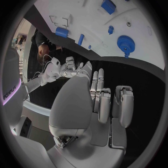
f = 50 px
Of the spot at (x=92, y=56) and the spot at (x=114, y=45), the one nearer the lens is the spot at (x=114, y=45).
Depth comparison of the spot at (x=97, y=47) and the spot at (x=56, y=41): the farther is the spot at (x=56, y=41).
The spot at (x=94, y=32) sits 13 centimetres from the camera.
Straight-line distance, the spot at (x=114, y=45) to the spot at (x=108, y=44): 3 centimetres.
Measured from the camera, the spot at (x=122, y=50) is 11 centimetres away.
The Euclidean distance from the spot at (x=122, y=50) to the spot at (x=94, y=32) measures 11 centimetres.
